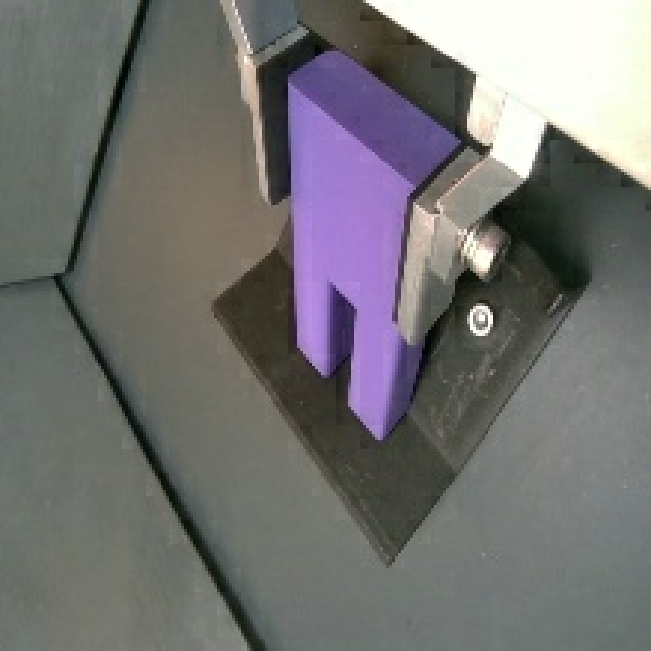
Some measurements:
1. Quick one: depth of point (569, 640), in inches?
7 in.
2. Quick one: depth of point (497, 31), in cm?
7 cm.
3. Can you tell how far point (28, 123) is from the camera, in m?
0.31 m.
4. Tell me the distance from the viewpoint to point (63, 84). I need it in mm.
300 mm.
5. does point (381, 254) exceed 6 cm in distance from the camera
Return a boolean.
True
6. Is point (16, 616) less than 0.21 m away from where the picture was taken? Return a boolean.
False
